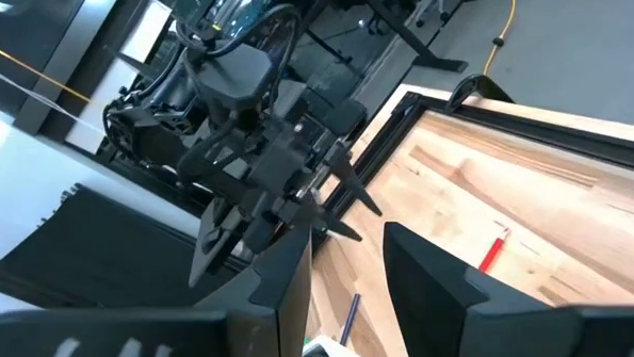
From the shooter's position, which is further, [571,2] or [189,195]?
[189,195]

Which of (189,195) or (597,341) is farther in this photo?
(189,195)

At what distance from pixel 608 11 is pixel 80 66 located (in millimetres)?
3984

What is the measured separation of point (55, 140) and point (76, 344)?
4.181m

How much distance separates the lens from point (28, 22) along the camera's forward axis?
3046 mm

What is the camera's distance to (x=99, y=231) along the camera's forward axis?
3182 millimetres

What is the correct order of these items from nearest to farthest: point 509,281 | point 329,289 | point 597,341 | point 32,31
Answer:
point 597,341, point 509,281, point 329,289, point 32,31

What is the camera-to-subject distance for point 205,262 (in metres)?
1.200

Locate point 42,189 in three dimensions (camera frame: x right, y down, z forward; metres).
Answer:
(-2.556, 0.100, 3.190)

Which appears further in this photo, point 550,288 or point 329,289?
point 329,289

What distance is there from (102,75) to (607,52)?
384.9 cm

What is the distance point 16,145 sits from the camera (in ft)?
10.425

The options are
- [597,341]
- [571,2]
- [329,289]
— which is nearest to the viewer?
[597,341]

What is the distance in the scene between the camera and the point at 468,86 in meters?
0.550

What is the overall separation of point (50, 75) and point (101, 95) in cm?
43.4

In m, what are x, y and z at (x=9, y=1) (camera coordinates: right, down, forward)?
(-1.993, -1.144, 2.223)

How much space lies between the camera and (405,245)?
0.087m

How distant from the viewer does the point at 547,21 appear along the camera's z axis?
6.114ft

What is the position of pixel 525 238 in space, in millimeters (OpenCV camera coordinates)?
(225, 64, 367)

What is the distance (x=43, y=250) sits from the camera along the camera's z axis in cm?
290.5

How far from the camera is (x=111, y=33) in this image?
3266 mm

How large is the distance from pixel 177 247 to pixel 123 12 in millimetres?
2319

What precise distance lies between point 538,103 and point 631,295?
158.5 cm
